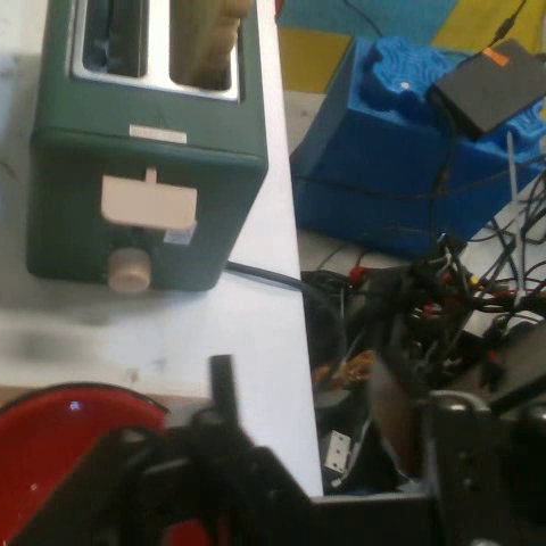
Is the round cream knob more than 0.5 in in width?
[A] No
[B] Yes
B
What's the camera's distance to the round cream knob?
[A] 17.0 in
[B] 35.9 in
A
